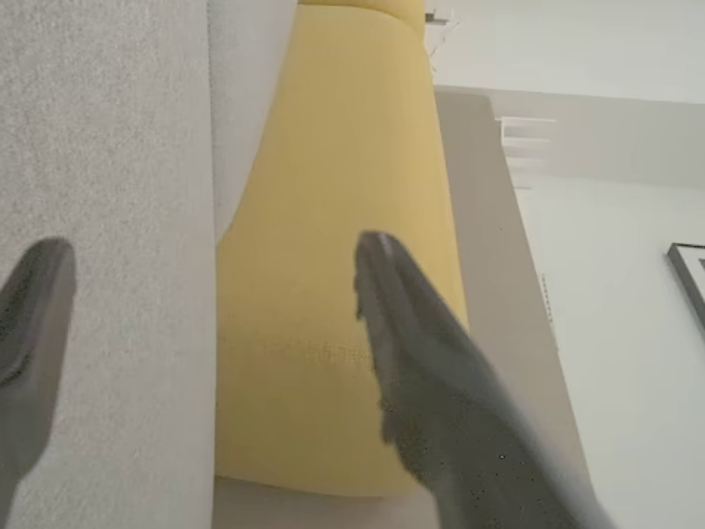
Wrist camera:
[request] How much extra distance from the camera does point x=602, y=458 have compared with point x=279, y=131? Tell me briefly.
[reply] Measured from the camera, point x=602, y=458 sits behind point x=279, y=131 by 0.33 m.
[request] Need depth of point x=375, y=154 from the camera. Tell me briefly.
[reply] Along the camera's viewing axis, point x=375, y=154 is 1.22 m out.
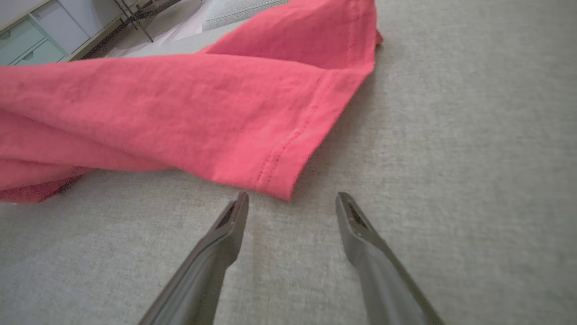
[request] How much extra distance from the camera does point x=350, y=146 have compared with point x=390, y=204? Tell me briefly.
[reply] Measured from the camera, point x=350, y=146 sits behind point x=390, y=204 by 0.02 m.
[request] Need depth of point x=226, y=171 from the camera. Tell me briefly.
[reply] Along the camera's viewing axis, point x=226, y=171 is 0.12 m out.
